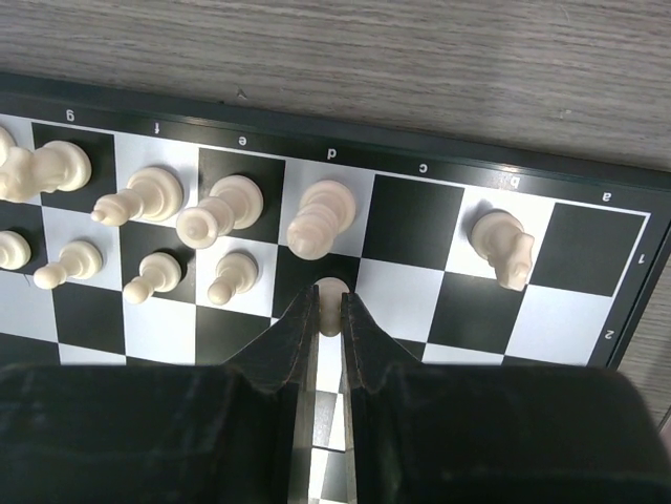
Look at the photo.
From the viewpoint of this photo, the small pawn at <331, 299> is 14.4 centimetres away.
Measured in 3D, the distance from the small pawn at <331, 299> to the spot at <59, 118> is 11.7 centimetres.
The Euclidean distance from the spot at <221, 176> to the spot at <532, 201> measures 11.0 centimetres.
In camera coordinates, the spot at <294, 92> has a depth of 15.2 centimetres.
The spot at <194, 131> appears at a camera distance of 14.3 centimetres.
